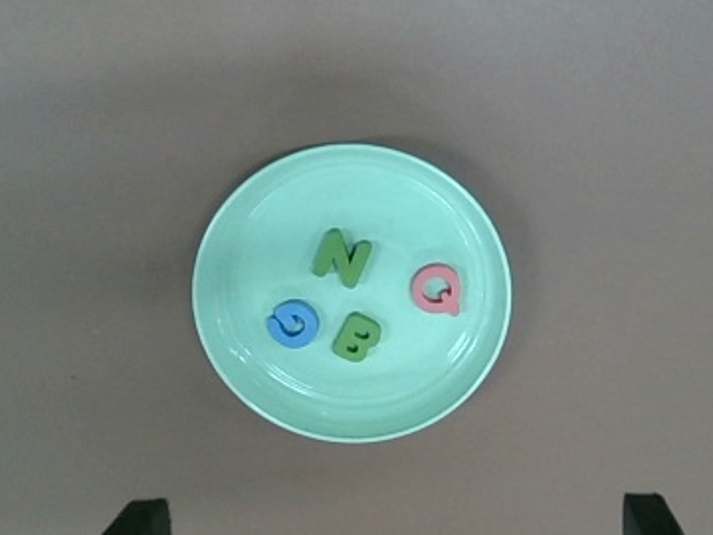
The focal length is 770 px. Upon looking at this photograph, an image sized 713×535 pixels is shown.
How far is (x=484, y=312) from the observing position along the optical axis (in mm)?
497

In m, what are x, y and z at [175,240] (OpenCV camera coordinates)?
(-0.114, -0.018, 0.507)

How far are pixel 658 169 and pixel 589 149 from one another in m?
0.047

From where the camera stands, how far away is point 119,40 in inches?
18.48

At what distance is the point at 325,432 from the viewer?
51.6 cm

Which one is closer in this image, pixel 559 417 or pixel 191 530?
pixel 559 417

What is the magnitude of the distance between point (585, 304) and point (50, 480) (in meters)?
0.390

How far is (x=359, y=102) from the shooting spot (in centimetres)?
47.1

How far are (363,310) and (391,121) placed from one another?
0.407ft

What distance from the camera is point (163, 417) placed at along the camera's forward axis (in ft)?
1.794

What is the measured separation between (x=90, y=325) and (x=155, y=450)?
0.325ft

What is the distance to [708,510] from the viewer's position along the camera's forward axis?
543 mm

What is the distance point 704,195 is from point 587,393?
0.156 meters

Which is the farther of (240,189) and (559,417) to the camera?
(559,417)

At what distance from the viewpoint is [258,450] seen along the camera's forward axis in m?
0.550

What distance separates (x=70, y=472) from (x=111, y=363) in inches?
3.57

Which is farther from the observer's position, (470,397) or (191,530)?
(191,530)

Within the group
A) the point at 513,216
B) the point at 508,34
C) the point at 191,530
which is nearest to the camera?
the point at 508,34

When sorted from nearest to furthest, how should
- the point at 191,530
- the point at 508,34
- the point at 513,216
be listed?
the point at 508,34, the point at 513,216, the point at 191,530

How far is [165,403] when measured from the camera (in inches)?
21.39

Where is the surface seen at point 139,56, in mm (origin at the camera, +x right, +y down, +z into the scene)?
(-129, -127, 472)

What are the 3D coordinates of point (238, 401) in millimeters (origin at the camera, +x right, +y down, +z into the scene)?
(-79, 90, 539)

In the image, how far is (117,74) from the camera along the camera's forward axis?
476 mm
